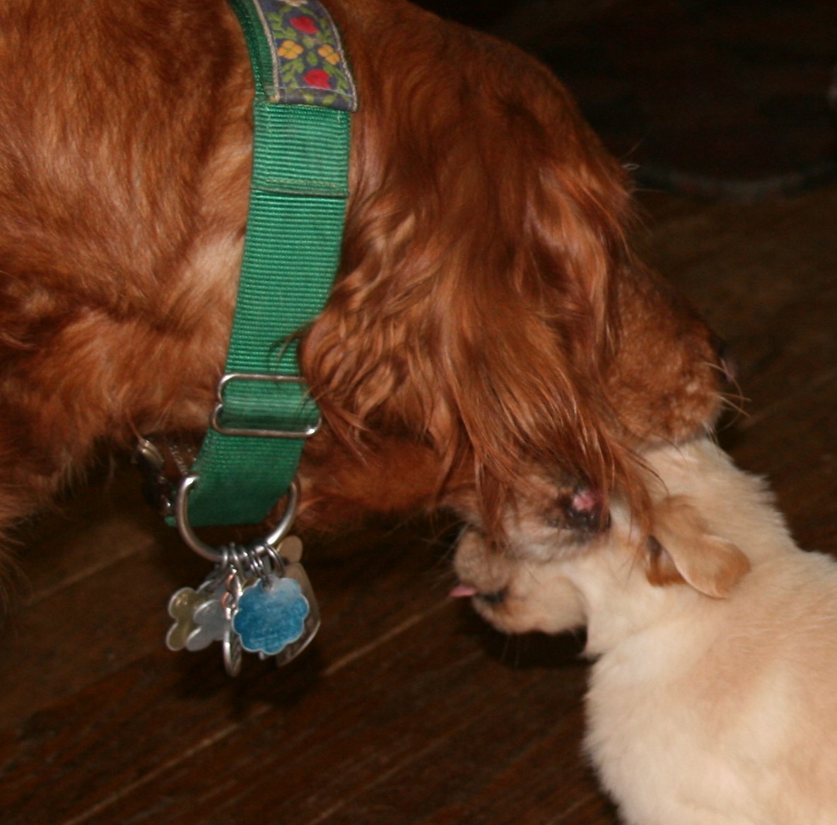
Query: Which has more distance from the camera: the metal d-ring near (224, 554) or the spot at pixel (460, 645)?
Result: The spot at pixel (460, 645)
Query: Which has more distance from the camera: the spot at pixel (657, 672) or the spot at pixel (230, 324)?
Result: The spot at pixel (657, 672)
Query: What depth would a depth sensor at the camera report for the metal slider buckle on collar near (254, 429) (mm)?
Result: Approximately 719 millimetres
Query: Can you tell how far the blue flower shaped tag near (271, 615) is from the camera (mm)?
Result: Approximately 753 millimetres
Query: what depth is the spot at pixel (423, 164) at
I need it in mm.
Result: Approximately 689 millimetres
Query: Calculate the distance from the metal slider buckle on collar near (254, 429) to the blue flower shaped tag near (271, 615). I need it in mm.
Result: Approximately 83 millimetres
